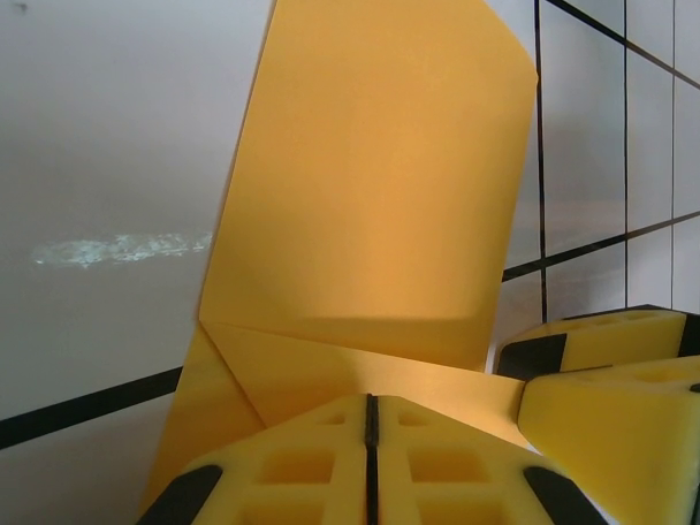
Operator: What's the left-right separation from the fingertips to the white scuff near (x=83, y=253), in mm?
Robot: 44 mm left.
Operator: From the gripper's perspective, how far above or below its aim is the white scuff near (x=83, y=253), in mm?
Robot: 42 mm up.
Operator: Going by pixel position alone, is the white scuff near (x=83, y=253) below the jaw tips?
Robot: No.
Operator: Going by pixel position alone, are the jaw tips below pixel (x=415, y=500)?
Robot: No.
